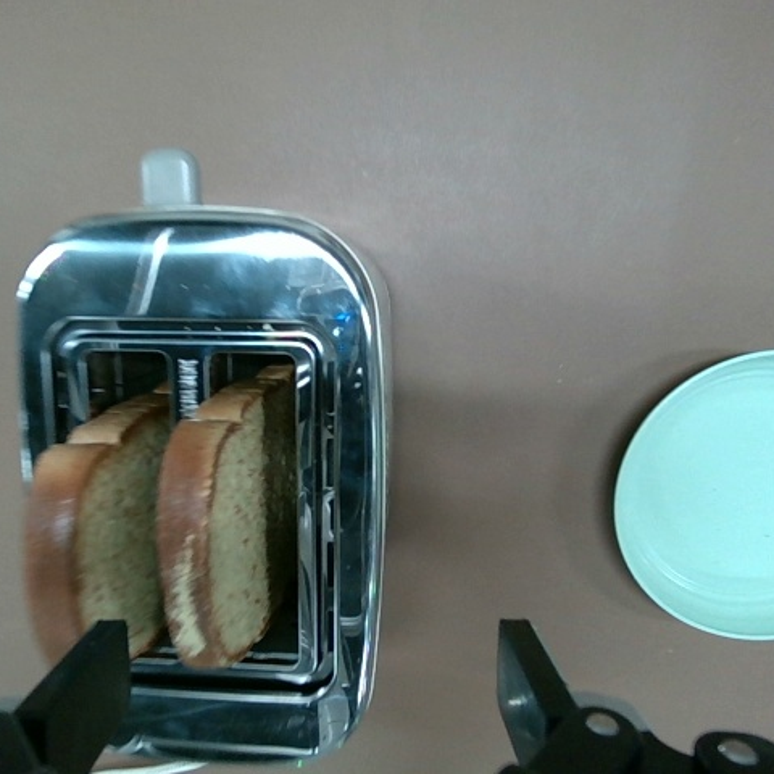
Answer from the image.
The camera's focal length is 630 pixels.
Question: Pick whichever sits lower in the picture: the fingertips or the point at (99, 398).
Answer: the fingertips

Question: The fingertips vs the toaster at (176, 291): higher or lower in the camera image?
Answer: lower

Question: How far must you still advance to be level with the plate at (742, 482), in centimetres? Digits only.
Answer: 25.2

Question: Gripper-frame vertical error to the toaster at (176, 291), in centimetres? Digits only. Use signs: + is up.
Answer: 9.5

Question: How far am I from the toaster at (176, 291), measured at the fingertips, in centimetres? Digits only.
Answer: 14.0

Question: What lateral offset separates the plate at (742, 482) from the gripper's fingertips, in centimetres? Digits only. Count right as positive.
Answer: 27.0

